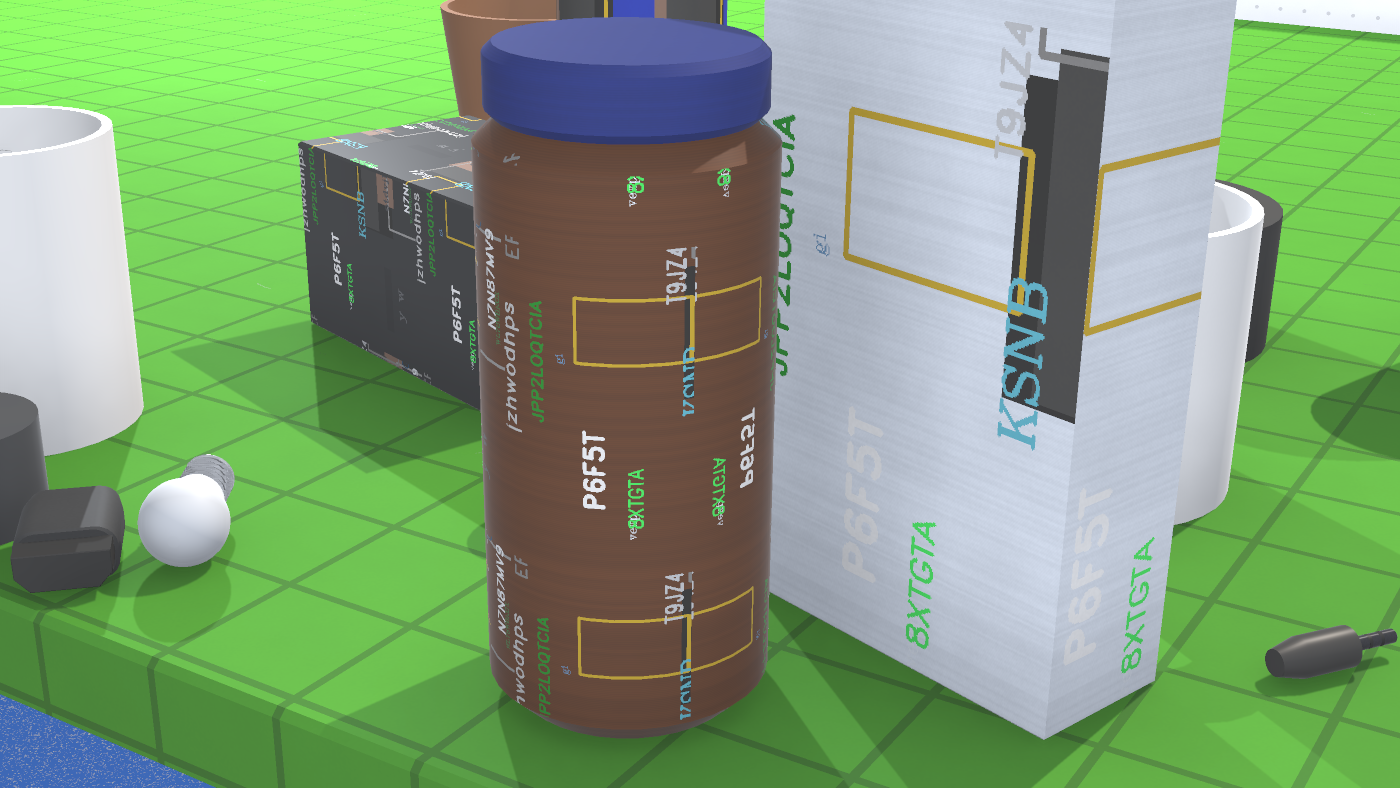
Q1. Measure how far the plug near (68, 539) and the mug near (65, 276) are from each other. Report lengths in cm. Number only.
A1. 10.0

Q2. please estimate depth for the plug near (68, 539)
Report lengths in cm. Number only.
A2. 44.1

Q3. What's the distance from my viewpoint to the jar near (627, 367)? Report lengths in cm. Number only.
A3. 34.5

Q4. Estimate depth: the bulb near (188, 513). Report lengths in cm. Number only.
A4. 44.3

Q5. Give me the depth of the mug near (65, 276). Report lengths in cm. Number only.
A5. 50.9

